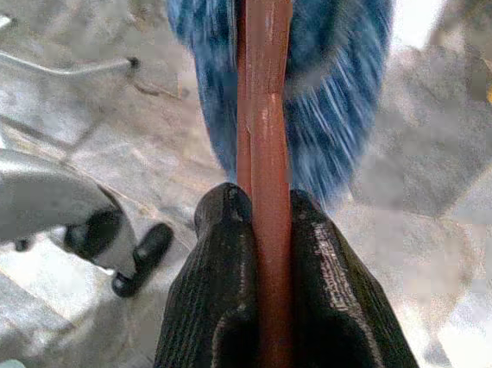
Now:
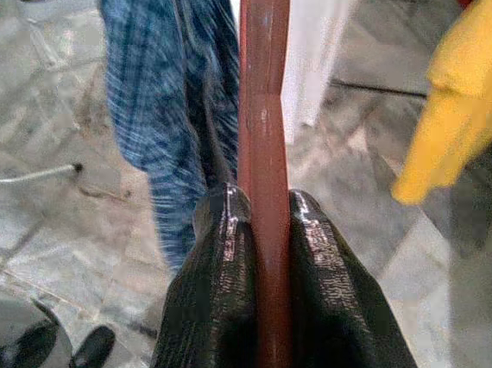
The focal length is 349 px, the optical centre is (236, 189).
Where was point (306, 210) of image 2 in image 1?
on the gripper
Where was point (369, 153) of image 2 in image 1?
[466, 55]
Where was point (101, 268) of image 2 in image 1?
[159, 167]
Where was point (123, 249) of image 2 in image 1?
[181, 150]
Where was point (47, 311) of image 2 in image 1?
[113, 198]
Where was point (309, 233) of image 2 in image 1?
on the gripper
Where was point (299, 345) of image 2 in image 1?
on the gripper
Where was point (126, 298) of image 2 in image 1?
[184, 198]
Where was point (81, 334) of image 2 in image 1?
[142, 229]
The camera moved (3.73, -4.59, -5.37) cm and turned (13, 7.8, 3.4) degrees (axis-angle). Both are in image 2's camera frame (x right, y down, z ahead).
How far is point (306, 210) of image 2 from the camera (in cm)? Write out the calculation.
Match in image 1: it moves with the camera, so can't triangulate
Depth by eye ≈ 7.9 cm
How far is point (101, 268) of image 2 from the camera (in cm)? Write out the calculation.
Match in image 1: (159, 167)
Lens distortion: small
With the camera's turn undone = (159, 167) rotated by (-13, -7.8, -3.4) degrees = (107, 254)
Shift in y = 254 − 268 = -14 px
Pixels from centre = 254 − 189 = 65 px
Depth = (focal length × move down − pixels from centre × move ahead) / shift = (349 × (-4.59) − 65 × (-5.37)) / (-14) = (-1601.91 − (-349.05)) / (-14) = -1252.86 / (-14) = 89.5 cm
